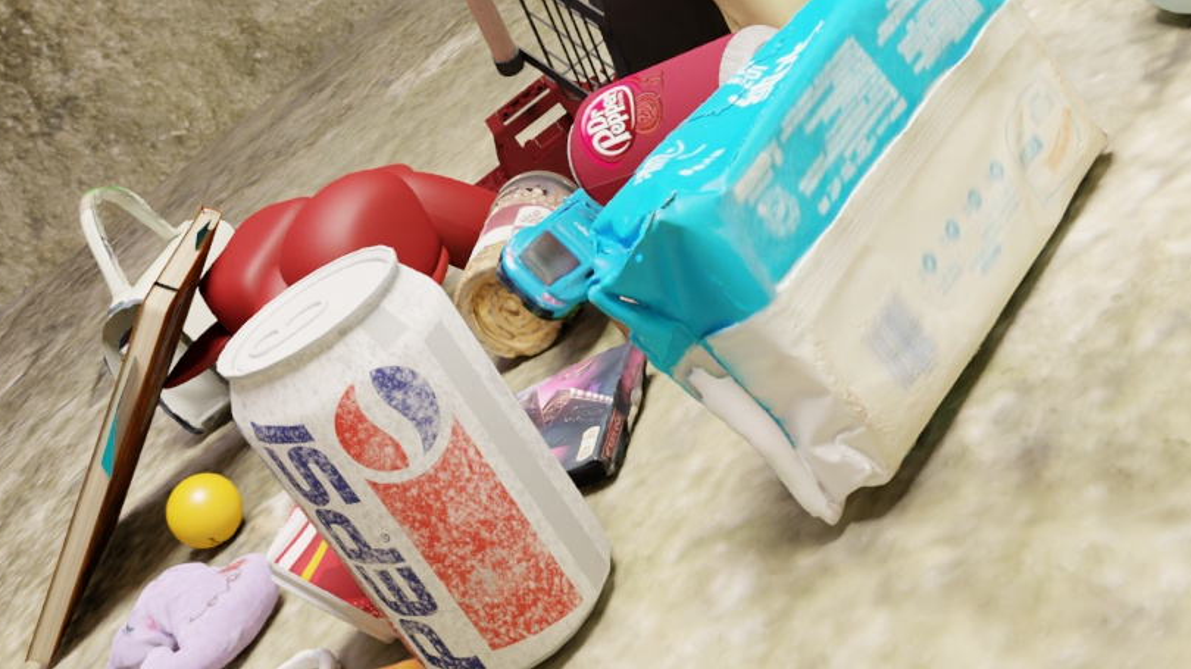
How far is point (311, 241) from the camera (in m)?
0.734
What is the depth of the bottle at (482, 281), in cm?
70.3
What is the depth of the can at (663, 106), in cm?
59.2
